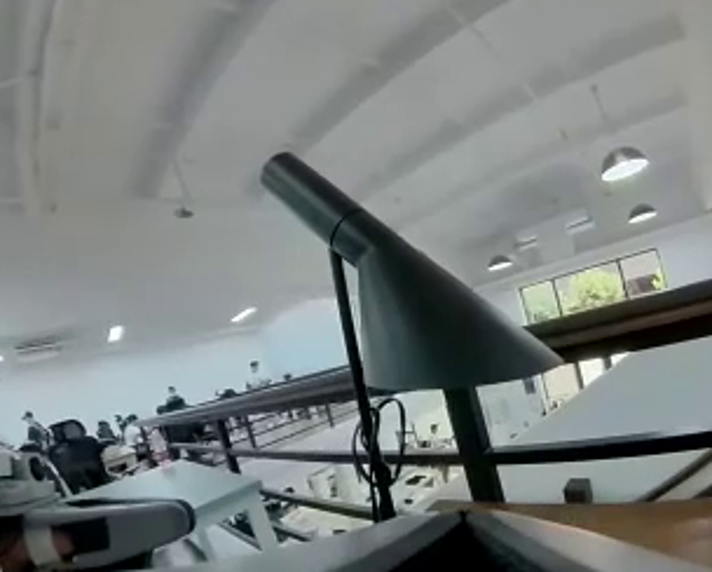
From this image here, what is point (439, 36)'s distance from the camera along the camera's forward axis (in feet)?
10.928

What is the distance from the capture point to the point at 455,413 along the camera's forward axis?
0.711 metres

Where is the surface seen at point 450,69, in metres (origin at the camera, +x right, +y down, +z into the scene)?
(0.952, -2.541, 3.770)

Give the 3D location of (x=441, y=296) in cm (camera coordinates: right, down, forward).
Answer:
(6.7, 0.8, 27.7)

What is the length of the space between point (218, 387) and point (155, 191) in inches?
135.15

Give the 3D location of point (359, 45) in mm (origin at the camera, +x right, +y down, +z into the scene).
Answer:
(-82, -2434, 3405)

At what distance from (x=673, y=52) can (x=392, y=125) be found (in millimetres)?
3802

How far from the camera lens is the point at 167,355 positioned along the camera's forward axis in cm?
617.9

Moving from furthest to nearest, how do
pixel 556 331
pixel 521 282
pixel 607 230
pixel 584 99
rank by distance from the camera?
1. pixel 521 282
2. pixel 607 230
3. pixel 584 99
4. pixel 556 331

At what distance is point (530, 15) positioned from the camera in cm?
295.0

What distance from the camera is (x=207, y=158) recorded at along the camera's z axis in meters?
4.604

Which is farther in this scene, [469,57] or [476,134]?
[476,134]

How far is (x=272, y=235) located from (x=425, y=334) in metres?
6.064

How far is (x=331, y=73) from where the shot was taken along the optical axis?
373.1 centimetres

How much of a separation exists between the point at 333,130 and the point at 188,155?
182.1cm

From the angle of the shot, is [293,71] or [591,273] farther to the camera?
[591,273]

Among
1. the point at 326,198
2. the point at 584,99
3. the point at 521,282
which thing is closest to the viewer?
the point at 326,198

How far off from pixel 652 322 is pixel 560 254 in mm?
6929

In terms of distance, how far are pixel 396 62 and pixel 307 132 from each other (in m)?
1.465

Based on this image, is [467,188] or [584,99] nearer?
[584,99]

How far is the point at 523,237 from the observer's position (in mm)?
6807

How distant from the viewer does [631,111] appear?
4175 mm

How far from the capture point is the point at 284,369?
665.0 centimetres
